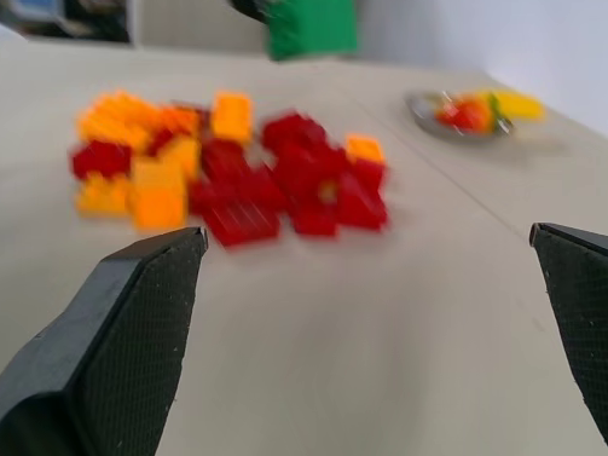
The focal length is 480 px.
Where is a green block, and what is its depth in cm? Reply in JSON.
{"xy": [312, 22], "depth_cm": 28.6}
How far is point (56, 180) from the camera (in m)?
0.336
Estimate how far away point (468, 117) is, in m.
0.556
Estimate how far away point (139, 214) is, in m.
0.306
